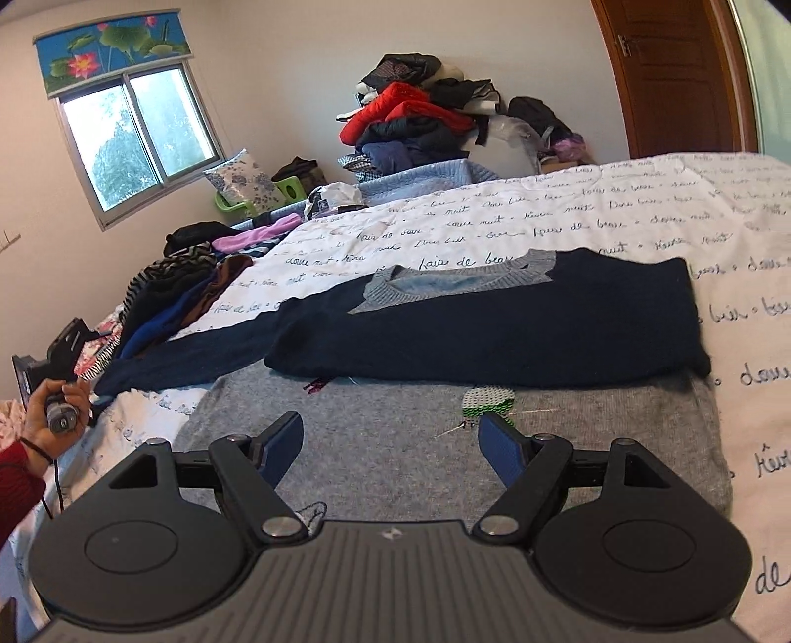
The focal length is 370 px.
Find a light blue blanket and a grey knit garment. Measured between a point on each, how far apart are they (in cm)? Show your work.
Light blue blanket: pixel (446, 175), depth ≈ 98.1 cm
Grey knit garment: pixel (396, 284), depth ≈ 40.7 cm
Offset in the image plane ≈ 41.9 cm
Depth offset = 98.1 − 40.7 = 57.4 cm
Distance = √(offset in the image plane² + depth offset²) = √(41.9² + 57.4²) = 71.1 cm
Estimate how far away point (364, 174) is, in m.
1.839
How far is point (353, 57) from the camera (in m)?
2.045
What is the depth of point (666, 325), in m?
0.201
